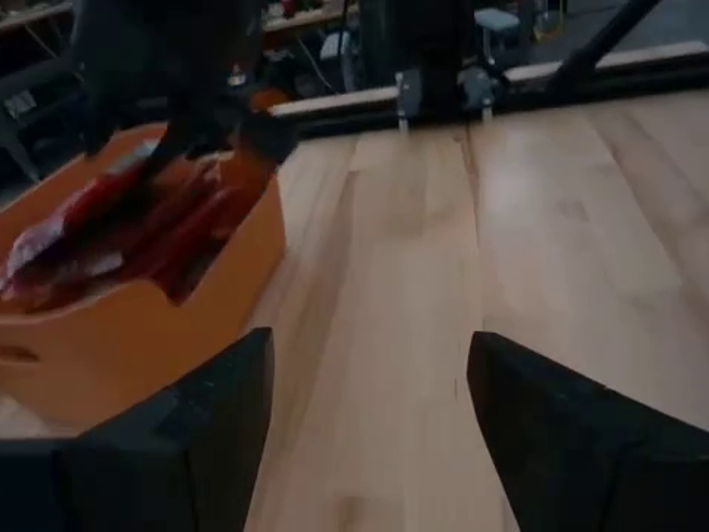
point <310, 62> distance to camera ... 106.2 inches
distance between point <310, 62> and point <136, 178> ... 103.0 inches
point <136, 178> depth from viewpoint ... 12.6 inches
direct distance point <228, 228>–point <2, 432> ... 8.8 inches
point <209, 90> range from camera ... 10.1 inches
